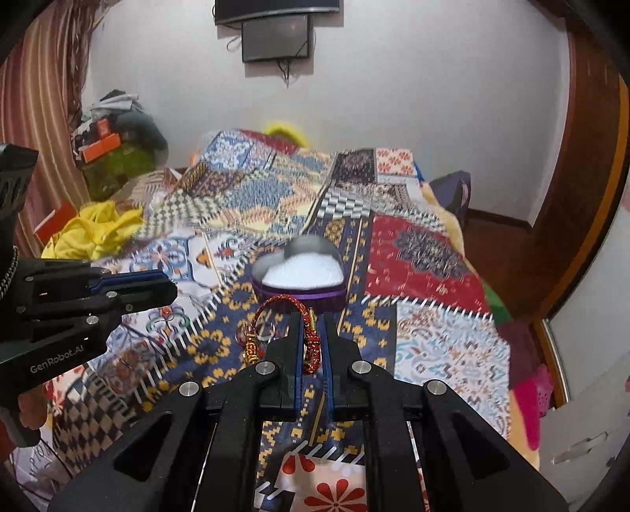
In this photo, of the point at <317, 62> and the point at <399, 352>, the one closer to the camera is the point at <399, 352>.
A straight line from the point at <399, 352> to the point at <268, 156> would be 63.7 cm long.
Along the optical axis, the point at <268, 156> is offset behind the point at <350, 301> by 41.3 cm.
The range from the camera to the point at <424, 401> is 6.1 cm.
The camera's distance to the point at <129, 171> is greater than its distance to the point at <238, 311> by 102.6 cm.
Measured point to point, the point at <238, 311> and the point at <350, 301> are 11.7 cm apart.
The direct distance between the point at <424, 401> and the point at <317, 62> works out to 153.4 cm.
